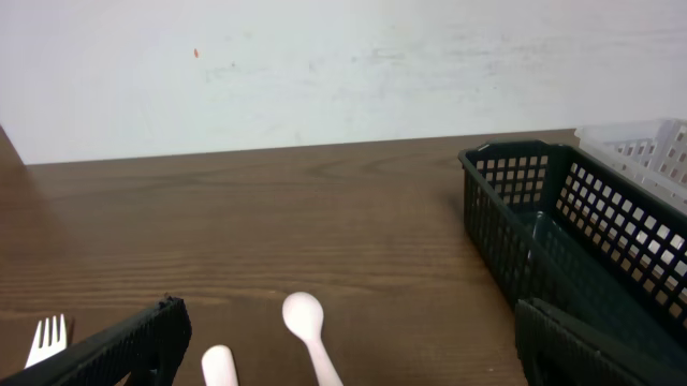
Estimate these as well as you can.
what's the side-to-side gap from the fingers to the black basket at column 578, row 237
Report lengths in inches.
My estimate is 9.4 inches right.

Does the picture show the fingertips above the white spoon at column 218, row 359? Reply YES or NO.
YES.

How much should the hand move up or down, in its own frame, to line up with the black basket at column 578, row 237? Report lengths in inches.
It's 4.9 inches down in the gripper's frame.

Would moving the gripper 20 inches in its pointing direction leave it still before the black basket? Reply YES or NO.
NO.

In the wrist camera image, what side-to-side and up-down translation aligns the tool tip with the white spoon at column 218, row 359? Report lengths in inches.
It needs 3.9 inches left and 6.4 inches down.

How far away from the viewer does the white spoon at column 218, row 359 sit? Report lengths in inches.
10.6 inches.

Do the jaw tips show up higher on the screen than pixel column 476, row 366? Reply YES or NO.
YES.

